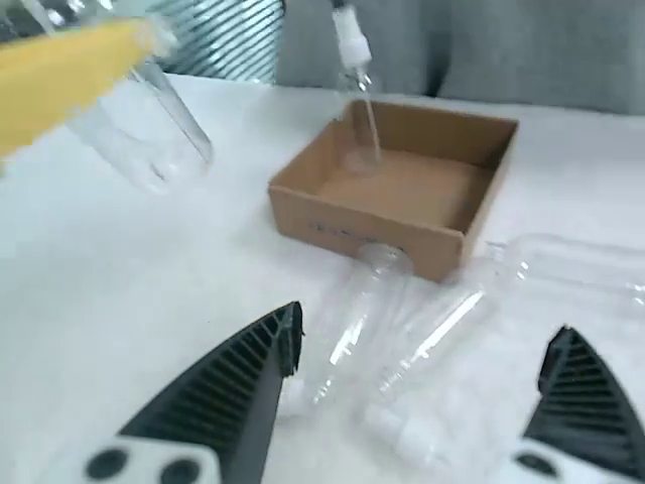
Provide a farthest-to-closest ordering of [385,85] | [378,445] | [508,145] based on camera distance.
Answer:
[385,85]
[508,145]
[378,445]

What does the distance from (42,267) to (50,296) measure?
41mm

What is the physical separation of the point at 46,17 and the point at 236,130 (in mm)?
366

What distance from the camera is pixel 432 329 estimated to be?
0.30m

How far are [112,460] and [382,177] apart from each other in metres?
0.38

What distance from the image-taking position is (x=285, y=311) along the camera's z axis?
0.13 m

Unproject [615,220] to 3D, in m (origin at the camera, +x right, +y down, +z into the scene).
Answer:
(0.229, -0.018, 0.368)

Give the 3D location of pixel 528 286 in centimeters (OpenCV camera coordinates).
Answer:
(14.0, 3.1, 32.2)

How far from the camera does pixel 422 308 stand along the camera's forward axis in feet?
1.04

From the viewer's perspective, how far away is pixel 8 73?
0.12 meters

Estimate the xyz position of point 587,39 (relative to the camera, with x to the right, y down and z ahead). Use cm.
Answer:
(25.2, -19.9, 44.7)

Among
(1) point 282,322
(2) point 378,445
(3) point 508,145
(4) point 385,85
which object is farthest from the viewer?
(4) point 385,85

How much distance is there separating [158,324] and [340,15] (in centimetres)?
26.6

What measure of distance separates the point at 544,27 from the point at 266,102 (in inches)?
12.42

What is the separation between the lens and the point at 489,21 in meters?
0.49

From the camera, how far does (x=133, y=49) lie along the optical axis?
140 mm

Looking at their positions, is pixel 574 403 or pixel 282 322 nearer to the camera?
pixel 574 403

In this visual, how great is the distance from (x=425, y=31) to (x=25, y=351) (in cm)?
50.6

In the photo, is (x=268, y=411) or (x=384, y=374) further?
(x=384, y=374)

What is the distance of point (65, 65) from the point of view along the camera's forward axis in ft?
0.41

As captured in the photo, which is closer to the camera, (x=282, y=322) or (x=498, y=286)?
(x=282, y=322)

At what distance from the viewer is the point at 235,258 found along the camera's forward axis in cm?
37.1

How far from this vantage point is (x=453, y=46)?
525 millimetres
